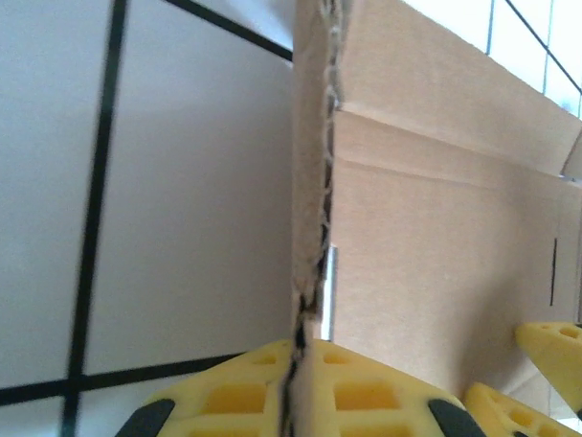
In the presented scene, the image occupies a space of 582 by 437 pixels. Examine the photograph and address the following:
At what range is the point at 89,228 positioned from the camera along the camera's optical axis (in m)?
0.090

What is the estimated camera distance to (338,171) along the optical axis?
0.469 ft

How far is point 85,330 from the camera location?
9.1 cm

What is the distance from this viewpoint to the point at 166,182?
0.334 feet

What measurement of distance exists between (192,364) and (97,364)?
0.026m

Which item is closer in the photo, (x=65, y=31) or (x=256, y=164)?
(x=65, y=31)

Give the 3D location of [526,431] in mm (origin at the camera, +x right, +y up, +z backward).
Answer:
(116, -105, -184)

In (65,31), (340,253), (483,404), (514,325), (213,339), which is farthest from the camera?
(514,325)

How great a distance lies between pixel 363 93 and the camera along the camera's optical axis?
0.493ft

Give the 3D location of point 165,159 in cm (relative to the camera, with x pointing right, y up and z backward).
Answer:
(-3.4, 1.6, -10.1)

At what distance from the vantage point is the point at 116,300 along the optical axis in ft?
0.311

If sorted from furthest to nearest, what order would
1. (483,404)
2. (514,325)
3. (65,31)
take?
1. (514,325)
2. (483,404)
3. (65,31)

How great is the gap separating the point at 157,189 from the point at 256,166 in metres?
0.033

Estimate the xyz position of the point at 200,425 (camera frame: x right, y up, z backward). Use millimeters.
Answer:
(-14, -32, -58)

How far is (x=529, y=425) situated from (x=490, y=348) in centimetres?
6.1

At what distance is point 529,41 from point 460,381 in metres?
0.235

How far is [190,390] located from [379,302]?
112 mm

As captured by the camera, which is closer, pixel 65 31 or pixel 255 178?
pixel 65 31

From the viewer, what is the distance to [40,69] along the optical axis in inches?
3.24

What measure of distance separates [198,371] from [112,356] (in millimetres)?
26

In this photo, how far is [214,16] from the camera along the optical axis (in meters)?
0.109

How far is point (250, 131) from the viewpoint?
0.388 ft

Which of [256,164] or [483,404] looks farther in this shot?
[483,404]
